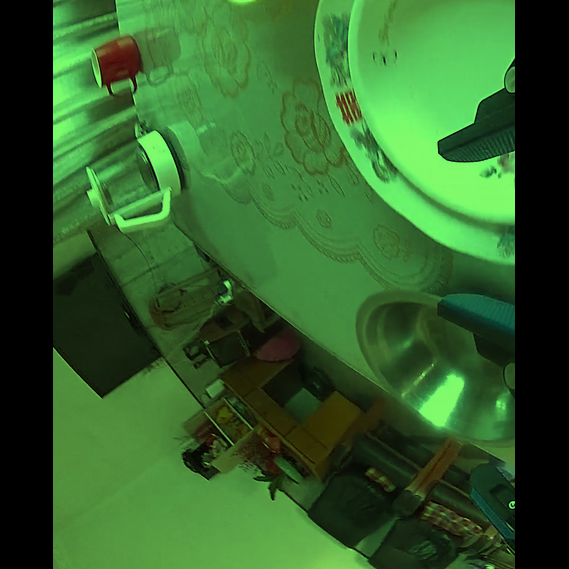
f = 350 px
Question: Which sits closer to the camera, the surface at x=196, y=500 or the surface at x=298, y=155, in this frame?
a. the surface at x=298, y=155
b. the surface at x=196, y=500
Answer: a. the surface at x=298, y=155

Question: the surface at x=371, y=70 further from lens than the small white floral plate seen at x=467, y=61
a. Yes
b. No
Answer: a. Yes

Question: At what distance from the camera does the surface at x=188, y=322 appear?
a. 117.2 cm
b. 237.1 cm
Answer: b. 237.1 cm

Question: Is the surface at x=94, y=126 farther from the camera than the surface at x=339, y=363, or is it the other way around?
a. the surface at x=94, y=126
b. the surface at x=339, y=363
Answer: b. the surface at x=339, y=363

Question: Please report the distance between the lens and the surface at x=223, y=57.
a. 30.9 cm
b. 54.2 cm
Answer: a. 30.9 cm

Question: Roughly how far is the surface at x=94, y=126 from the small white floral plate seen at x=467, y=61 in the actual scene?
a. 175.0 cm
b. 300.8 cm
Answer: a. 175.0 cm

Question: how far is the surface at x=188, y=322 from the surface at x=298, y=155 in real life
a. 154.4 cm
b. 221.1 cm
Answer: b. 221.1 cm

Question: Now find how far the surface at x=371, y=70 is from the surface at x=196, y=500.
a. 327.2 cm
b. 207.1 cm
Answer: a. 327.2 cm

